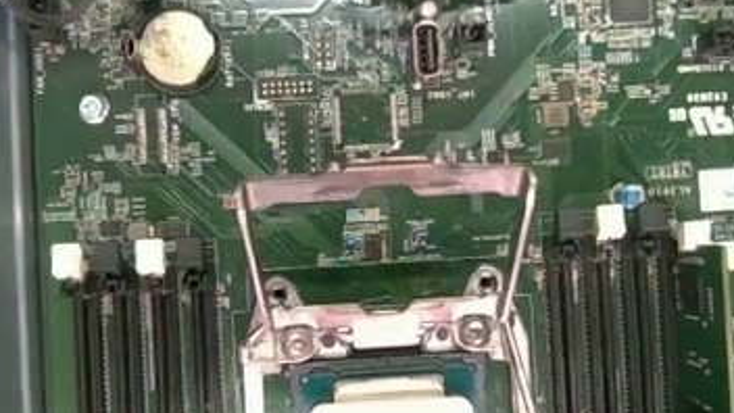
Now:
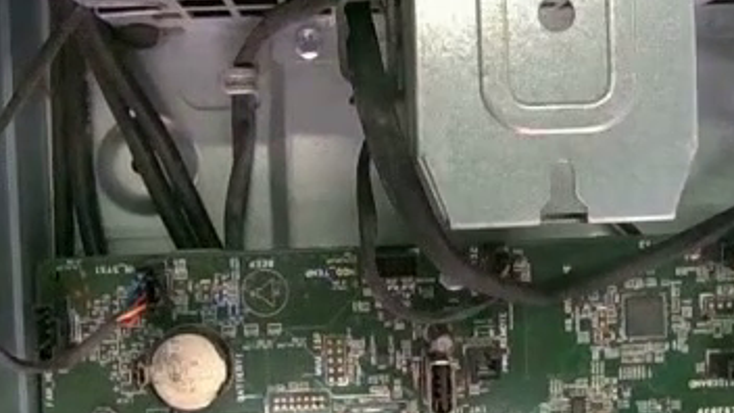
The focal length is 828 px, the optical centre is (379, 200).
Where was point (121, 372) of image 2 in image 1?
[111, 59]
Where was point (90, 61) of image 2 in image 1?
out of view
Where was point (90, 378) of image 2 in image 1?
[81, 65]
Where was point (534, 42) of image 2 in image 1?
out of view
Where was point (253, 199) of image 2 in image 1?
out of view
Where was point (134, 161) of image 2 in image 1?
out of view
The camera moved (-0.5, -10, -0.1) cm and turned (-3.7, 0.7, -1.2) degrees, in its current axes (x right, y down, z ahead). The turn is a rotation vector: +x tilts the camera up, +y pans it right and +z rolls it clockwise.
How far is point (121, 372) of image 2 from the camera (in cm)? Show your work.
In image 1: (111, 59)
Lens distortion: small
Without the rotation = (111, 59) rotated by (3.7, -0.7, 1.2) degrees = (100, -3)
Shift in y = -3 - 372 = -375 px
Pixels from centre = -3 - 200 = -203 px
Depth = (focal length * move down - pixels from centre * move ahead) / shift = (828 * (-10) - (-203) * (-0.1)) / (-375) = (-8280 - 20.3) / (-375) = -8300.3 / (-375) = 22.1 cm
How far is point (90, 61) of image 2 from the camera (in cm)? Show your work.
In image 1: out of view, so can't triangulate
Depth by eye: about 22.3 cm
